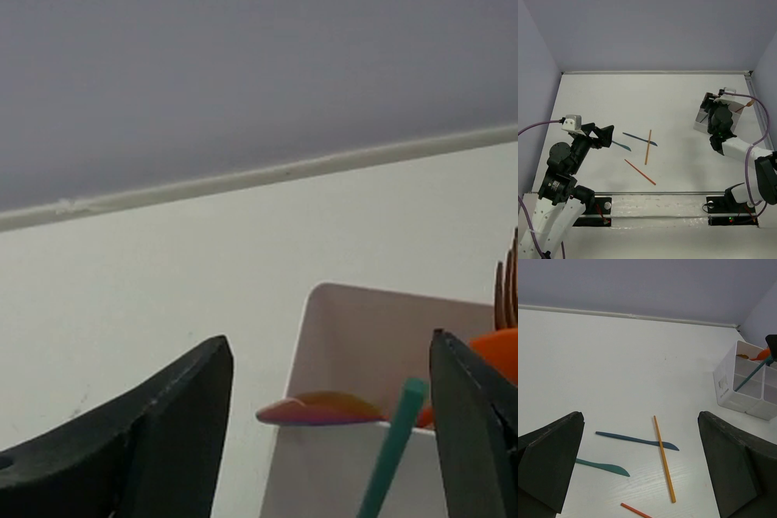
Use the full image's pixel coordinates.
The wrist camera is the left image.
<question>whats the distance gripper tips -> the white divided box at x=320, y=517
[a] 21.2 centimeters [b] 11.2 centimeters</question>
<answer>[b]</answer>
